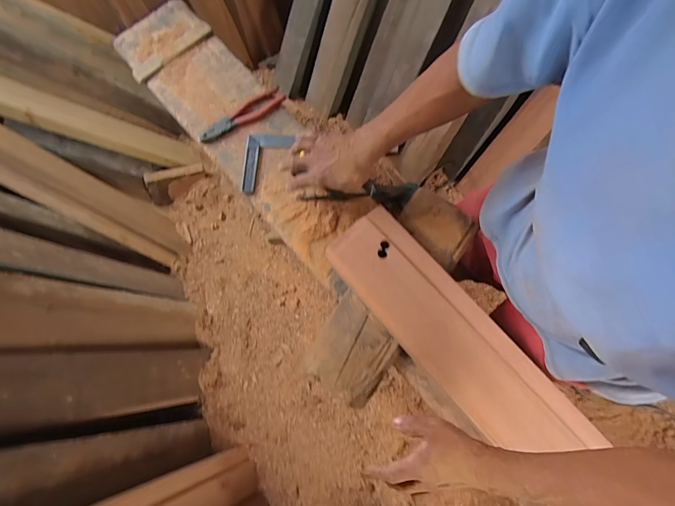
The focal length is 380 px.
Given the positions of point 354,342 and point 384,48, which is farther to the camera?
point 384,48

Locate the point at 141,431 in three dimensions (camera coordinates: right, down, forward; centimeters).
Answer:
(-36.0, 32.8, 69.8)

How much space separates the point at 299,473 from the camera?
2.735 feet

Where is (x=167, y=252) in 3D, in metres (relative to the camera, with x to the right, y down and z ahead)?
(-0.484, -0.001, 1.083)

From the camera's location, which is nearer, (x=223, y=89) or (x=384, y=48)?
(x=223, y=89)

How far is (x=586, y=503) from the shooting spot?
36.3 cm

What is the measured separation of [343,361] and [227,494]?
1.321 feet

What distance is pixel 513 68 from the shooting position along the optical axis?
0.371 meters

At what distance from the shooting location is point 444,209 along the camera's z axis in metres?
0.688

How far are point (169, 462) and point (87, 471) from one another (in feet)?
0.552

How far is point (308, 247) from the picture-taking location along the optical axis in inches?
27.82

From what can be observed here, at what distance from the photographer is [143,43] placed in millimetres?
806

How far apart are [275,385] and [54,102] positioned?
898 millimetres

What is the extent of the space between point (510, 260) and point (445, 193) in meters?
0.830

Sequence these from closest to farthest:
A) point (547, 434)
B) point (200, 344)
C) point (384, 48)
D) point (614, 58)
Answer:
point (614, 58) → point (547, 434) → point (200, 344) → point (384, 48)

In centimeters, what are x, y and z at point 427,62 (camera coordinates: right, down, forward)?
(26.9, -56.7, 113.0)

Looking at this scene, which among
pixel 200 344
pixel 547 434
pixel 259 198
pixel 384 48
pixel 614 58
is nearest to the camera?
pixel 614 58

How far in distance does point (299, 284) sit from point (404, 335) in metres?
0.490

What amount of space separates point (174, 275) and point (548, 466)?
984mm

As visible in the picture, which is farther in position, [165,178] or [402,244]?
[165,178]

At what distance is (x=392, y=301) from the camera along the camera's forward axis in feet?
1.979

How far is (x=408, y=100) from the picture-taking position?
0.498m

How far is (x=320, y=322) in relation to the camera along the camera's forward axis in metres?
0.957
